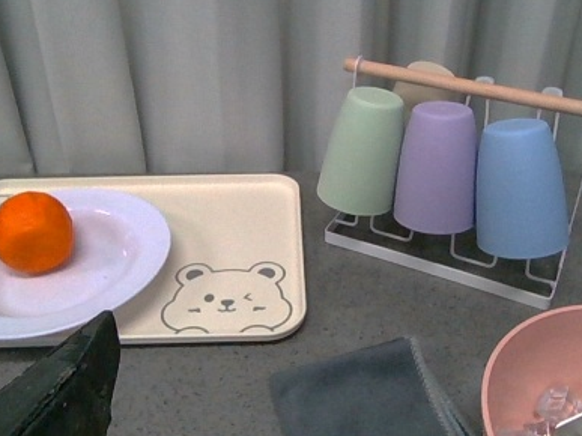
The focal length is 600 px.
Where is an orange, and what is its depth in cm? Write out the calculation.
Position in the image: (30, 221)
Endpoints: (32, 191), (32, 274)
Size in the image = 274 - 191 = 83 px
Real size ~ 7.9 cm
Distance = focal length * real size / size in the image = 600 * 7.9 / 83 = 57.1 cm
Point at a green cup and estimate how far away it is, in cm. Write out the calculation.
Position in the image: (358, 173)
Endpoints: (352, 214), (370, 88)
Size in the image = sqrt((370 - 352)**2 + (214 - 88)**2) = 127 px
Real size ~ 12.2 cm
Distance = focal length * real size / size in the image = 600 * 12.2 / 127 = 57.6 cm
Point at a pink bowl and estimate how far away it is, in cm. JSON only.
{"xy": [563, 346], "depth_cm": 40.7}
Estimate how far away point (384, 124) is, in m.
0.55
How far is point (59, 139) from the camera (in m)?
0.74
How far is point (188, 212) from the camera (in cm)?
68.3
